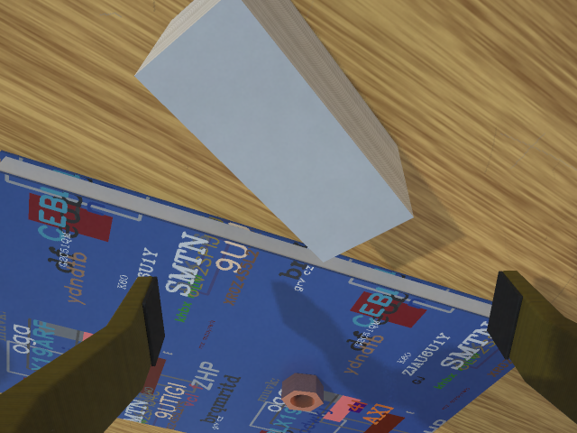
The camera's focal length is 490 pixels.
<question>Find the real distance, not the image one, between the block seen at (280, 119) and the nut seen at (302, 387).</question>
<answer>around 16.5 centimetres</answer>
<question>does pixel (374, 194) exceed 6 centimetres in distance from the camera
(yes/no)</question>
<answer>yes</answer>
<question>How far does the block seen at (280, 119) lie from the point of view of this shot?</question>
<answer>around 12.7 centimetres</answer>
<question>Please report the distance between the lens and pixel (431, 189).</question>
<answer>around 18.9 centimetres</answer>
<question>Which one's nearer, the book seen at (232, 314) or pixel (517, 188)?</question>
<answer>pixel (517, 188)</answer>
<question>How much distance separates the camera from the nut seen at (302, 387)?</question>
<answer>around 24.8 centimetres</answer>
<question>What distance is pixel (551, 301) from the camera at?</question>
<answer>around 22.7 centimetres</answer>
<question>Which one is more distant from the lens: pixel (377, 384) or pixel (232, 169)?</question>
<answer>pixel (377, 384)</answer>
